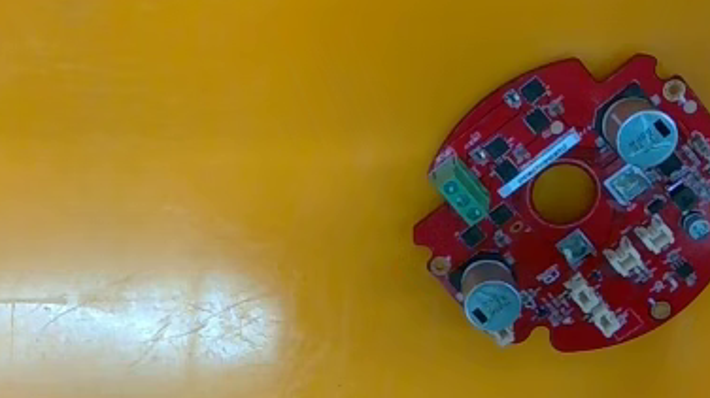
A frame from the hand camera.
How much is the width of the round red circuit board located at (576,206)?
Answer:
8.8 centimetres
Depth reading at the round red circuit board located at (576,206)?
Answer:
22.0 centimetres
